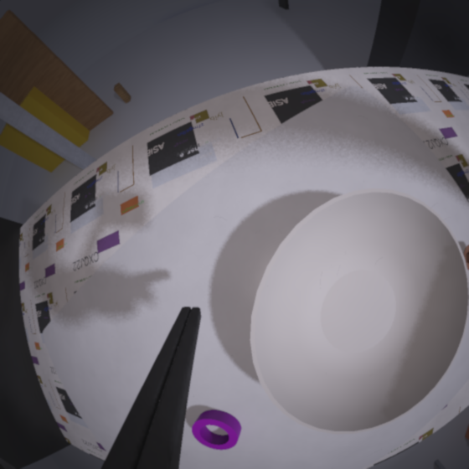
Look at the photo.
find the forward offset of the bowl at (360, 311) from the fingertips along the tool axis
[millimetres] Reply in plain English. Moving straight along its axis, the tool tip reaches the level of the bowl at (360, 311) after 30 millimetres.
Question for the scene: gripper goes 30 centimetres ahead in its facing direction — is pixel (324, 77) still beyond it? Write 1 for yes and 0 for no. 0
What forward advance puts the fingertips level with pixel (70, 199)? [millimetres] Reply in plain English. To be level with pixel (70, 199), the gripper must still advance 175 millimetres.
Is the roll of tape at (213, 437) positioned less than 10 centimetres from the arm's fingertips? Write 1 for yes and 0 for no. 0
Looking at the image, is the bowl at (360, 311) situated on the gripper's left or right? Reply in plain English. To grasp the bowl at (360, 311), the jaws have to slide right.
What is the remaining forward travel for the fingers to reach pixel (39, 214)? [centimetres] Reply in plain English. The along-axis distance from the fingertips to pixel (39, 214) works out to 20 centimetres.
